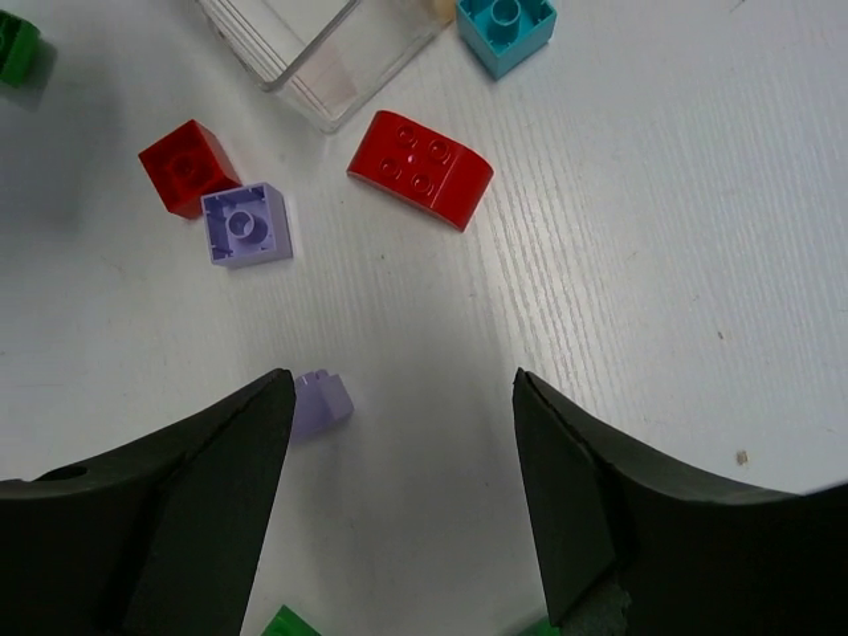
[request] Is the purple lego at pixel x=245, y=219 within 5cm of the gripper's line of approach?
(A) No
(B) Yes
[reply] (A) No
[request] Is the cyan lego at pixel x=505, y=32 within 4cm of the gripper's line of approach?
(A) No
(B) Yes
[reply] (A) No
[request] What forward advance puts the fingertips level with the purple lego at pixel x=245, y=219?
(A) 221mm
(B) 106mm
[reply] (B) 106mm
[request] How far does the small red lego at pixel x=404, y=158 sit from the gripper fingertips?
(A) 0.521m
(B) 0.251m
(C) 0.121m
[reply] (C) 0.121m
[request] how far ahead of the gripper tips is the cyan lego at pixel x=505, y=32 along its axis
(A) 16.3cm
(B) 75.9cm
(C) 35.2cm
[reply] (A) 16.3cm
